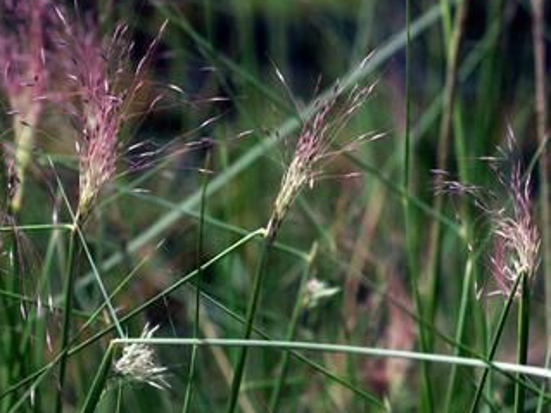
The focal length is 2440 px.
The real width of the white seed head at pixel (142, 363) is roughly 15 mm.
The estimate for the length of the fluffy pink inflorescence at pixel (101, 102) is 57 mm.
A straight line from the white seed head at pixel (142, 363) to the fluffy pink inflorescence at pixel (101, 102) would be 79 mm long.
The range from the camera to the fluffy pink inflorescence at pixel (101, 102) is 702 mm.
